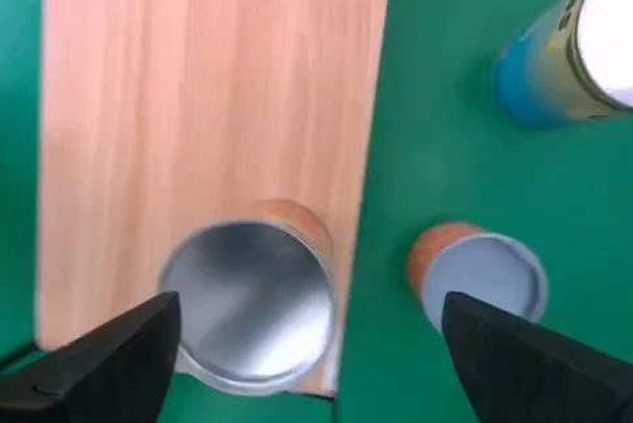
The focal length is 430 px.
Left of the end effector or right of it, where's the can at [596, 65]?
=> Easy: right.
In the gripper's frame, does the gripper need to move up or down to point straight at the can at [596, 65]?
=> Move up.
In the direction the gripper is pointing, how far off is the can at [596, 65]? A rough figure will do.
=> 9 cm forward.
